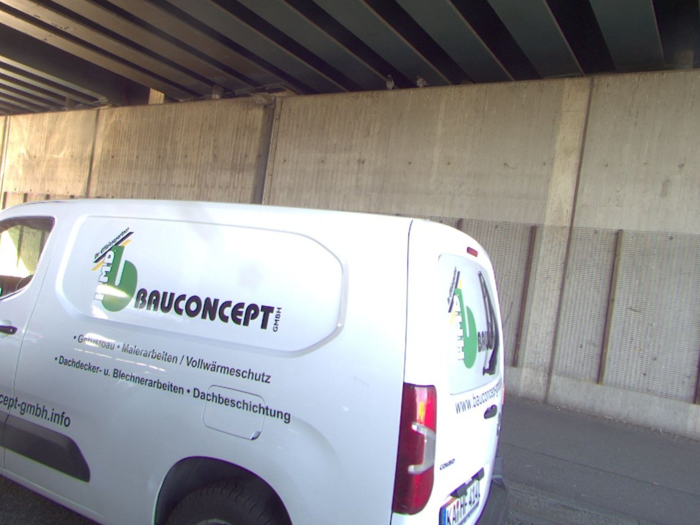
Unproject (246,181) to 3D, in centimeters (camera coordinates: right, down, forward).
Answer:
(-208, -154, 1002)

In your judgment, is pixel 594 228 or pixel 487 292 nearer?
pixel 487 292

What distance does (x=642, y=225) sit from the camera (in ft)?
23.0

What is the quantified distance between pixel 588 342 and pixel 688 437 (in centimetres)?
152

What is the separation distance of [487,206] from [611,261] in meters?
1.81

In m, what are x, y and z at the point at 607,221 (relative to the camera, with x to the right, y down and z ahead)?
(3.45, -0.52, 7.19)

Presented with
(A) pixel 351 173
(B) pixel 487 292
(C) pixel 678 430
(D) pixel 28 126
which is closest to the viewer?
(B) pixel 487 292

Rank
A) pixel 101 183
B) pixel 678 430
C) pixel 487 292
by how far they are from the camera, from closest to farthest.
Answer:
pixel 487 292, pixel 678 430, pixel 101 183

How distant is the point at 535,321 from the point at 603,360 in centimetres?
97

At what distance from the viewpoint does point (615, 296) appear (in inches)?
276

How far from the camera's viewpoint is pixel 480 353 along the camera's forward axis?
2254mm

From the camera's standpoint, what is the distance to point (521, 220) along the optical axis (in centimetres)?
767

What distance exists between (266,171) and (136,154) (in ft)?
12.7

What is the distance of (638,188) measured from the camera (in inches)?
278

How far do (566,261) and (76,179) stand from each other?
1147 cm

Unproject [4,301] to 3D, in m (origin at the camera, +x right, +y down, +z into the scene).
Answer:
(-1.92, 0.21, 2.67)

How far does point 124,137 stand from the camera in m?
11.9

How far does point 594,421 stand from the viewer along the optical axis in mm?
6701

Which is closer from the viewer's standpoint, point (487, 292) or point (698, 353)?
point (487, 292)

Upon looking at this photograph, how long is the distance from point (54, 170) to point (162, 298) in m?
13.1

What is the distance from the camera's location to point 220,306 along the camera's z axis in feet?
6.88

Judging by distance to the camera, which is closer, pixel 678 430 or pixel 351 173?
pixel 678 430

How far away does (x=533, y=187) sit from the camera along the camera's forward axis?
7.66 meters
